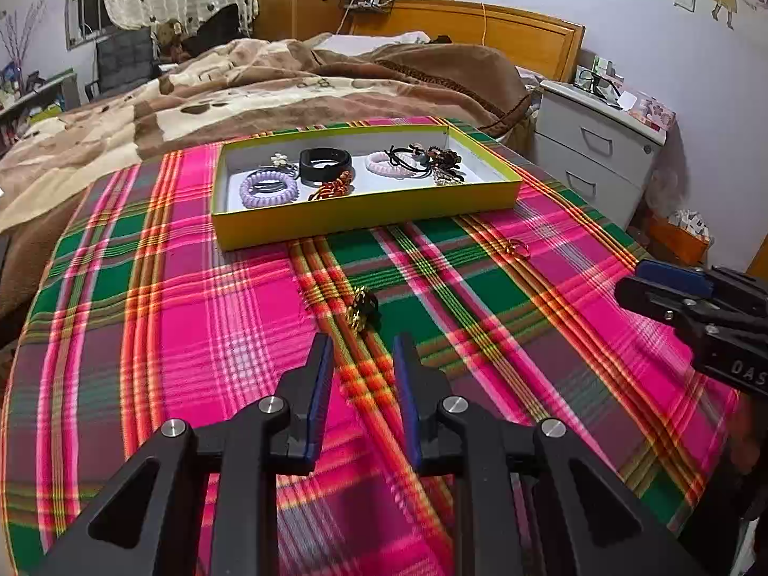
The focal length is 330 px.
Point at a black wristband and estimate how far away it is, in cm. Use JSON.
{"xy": [318, 175], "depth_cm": 30.2}
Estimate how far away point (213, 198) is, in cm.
22.9
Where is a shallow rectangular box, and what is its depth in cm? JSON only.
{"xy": [377, 201], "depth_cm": 24.9}
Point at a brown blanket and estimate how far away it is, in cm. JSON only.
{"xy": [247, 86], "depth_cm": 90.2}
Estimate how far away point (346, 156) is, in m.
0.330
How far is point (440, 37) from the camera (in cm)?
110.5
